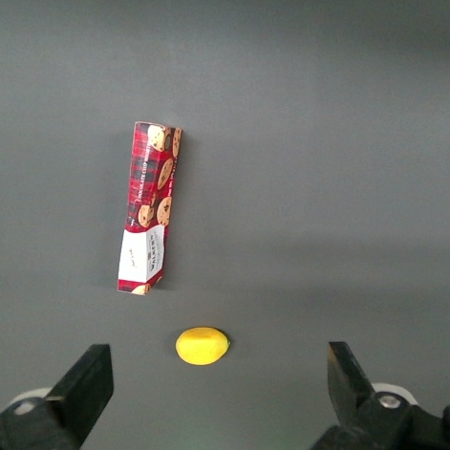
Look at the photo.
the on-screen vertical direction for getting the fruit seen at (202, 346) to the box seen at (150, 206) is up
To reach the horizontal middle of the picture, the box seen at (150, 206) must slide right.
